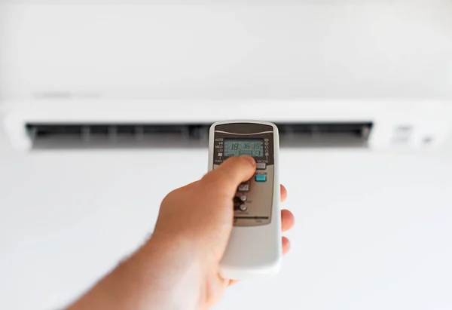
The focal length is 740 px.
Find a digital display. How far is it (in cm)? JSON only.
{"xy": [244, 147], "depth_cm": 68.9}
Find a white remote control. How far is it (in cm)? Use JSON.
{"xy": [251, 197], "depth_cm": 66.6}
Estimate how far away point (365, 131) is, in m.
0.83
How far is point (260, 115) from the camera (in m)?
0.77
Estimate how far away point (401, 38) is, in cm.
76.7
